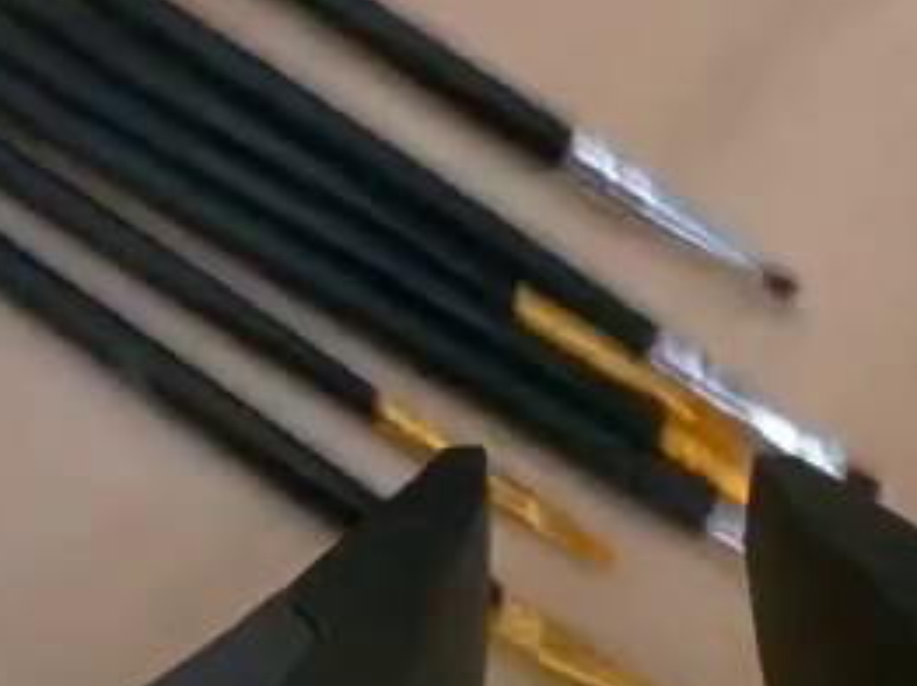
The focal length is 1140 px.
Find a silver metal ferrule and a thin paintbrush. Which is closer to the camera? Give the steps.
Silver metal ferrule: pixel (673, 358), depth ≈ 14.8 cm
Thin paintbrush: pixel (169, 383), depth ≈ 12.5 cm
Comparison: 12.5 < 14.8
Closer: thin paintbrush
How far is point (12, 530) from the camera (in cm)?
11.9
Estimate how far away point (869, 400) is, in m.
0.157
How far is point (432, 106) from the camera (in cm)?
14.5
